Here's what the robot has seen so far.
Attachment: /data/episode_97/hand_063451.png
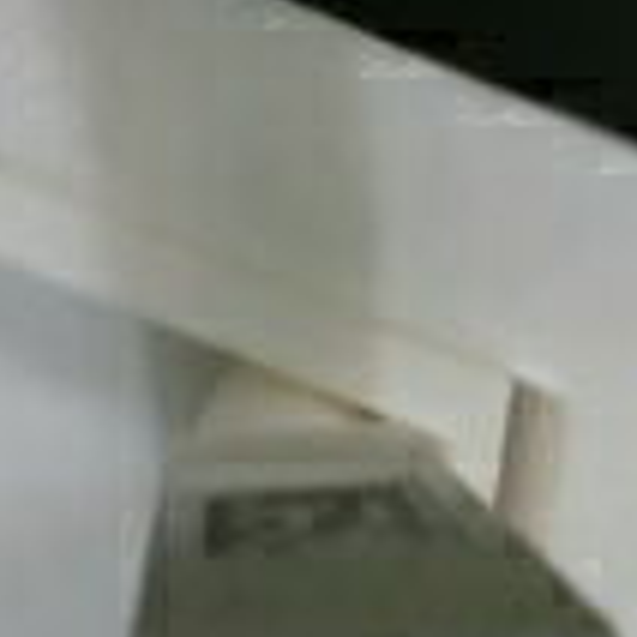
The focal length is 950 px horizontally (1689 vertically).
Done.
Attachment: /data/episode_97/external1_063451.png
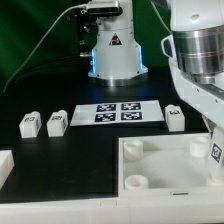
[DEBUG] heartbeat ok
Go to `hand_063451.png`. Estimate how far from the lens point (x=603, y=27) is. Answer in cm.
15 cm.
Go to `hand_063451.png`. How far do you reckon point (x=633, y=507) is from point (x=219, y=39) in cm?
6 cm.
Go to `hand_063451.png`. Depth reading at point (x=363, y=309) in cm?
12 cm.
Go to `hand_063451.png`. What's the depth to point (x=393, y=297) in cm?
12 cm.
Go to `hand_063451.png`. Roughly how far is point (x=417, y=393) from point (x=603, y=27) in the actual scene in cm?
5 cm.
